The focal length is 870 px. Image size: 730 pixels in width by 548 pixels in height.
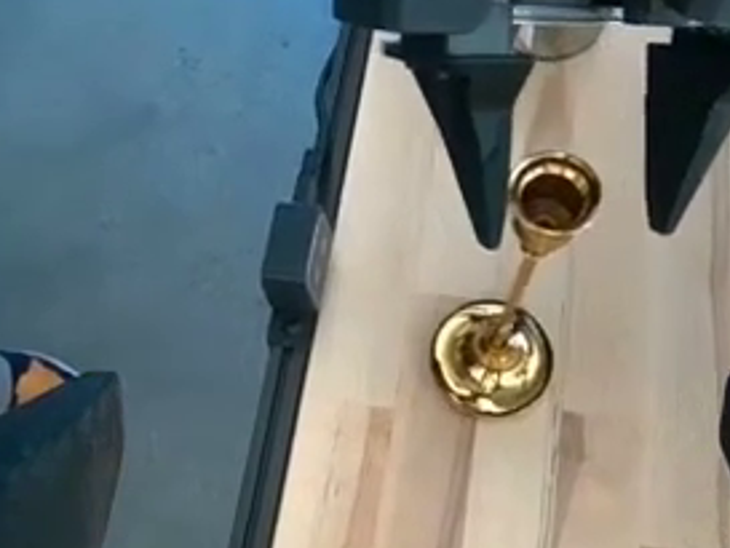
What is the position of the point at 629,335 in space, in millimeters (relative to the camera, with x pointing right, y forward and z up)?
(148, 486, -34)

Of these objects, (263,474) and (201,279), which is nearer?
(263,474)

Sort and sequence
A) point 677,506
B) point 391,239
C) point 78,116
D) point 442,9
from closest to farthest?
point 442,9 < point 677,506 < point 391,239 < point 78,116

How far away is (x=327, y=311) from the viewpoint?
0.498m

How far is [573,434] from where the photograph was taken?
0.466m

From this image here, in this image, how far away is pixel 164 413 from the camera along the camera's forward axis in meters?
1.366

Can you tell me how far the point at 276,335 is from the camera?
0.491 metres

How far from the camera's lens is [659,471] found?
1.496ft

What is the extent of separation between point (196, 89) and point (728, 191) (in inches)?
48.35

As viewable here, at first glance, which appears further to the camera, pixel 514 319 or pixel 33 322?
pixel 33 322

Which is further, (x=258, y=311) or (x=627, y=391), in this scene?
(x=258, y=311)

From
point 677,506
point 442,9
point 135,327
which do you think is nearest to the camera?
point 442,9

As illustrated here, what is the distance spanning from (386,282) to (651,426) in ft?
0.540

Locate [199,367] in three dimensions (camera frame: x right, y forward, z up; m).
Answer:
(-0.265, 1.390, -0.149)

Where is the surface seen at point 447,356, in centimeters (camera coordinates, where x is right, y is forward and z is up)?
(4.5, 47.7, -4.5)

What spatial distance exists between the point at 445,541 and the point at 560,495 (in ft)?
0.212

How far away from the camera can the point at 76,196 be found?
1.513m

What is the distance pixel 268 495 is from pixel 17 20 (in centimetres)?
149.2

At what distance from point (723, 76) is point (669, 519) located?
24.2cm

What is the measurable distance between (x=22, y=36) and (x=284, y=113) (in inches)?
21.68

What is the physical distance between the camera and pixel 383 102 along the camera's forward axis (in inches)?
21.69

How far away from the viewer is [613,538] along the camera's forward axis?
17.50 inches

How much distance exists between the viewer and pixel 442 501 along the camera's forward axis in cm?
45.5
